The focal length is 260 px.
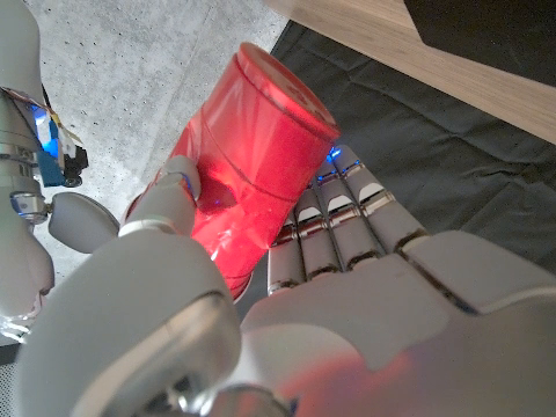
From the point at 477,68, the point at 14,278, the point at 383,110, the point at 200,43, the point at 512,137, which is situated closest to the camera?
the point at 14,278

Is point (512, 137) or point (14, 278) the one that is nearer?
point (14, 278)

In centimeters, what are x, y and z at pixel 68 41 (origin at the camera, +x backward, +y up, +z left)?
(-57.8, 32.5, 44.1)

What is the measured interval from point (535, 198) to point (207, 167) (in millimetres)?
536

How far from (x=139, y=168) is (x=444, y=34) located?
0.823 m

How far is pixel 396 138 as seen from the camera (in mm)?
560

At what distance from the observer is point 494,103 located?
40.2 centimetres

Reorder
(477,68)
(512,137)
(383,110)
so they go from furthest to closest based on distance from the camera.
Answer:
(383,110) > (512,137) > (477,68)

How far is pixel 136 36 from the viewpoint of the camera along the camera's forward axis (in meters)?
0.648

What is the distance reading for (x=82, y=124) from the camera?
26.14 inches

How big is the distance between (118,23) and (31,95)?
490 mm

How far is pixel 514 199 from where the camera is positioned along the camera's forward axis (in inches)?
16.41

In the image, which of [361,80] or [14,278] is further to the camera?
[361,80]

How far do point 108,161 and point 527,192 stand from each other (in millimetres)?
947

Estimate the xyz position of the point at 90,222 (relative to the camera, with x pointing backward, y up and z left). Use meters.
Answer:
(-0.225, -0.012, 0.156)

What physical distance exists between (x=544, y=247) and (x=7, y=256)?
0.649 m

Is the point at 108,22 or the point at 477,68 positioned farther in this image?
the point at 108,22

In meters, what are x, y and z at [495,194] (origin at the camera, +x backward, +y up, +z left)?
(-0.435, 0.023, -0.383)

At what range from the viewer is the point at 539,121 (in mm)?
357

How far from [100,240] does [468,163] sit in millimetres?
569

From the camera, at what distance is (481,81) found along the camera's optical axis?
0.377 m

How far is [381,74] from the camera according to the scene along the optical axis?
59.2cm

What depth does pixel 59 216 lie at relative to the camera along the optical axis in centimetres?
22.4
